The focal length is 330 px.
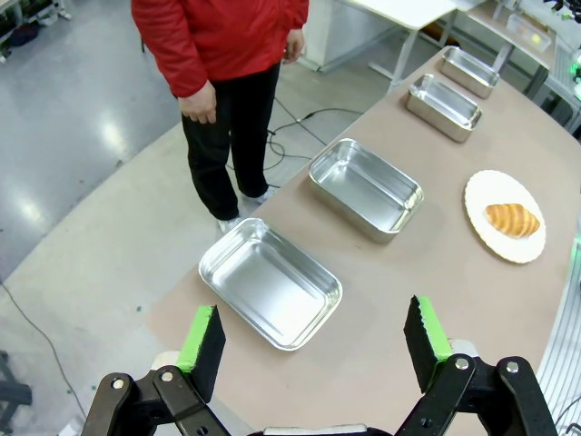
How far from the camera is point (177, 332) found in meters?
0.449

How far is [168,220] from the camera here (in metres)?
1.562

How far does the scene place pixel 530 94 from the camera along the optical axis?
7.040 feet

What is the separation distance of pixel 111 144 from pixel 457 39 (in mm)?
3366

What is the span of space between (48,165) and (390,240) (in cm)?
209.0

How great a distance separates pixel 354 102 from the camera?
6.736ft

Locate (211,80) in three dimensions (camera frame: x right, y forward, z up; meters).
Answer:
(-0.209, 0.789, 0.372)

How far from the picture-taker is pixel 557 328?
0.622 m

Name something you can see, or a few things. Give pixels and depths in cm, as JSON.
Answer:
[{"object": "white plate", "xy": [478, 194], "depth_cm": 61.0}, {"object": "bread", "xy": [510, 219], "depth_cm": 55.9}]

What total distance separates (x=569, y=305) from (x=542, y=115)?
0.612 metres

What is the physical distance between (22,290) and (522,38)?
314.7 cm

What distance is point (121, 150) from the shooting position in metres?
1.754

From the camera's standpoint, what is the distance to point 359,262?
529mm

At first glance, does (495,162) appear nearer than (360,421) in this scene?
No

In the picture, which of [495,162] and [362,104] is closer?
[495,162]

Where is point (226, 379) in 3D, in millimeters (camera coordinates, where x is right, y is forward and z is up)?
(-91, 424, -220)

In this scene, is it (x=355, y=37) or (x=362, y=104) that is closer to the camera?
(x=362, y=104)

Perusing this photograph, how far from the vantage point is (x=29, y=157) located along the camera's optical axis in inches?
66.60
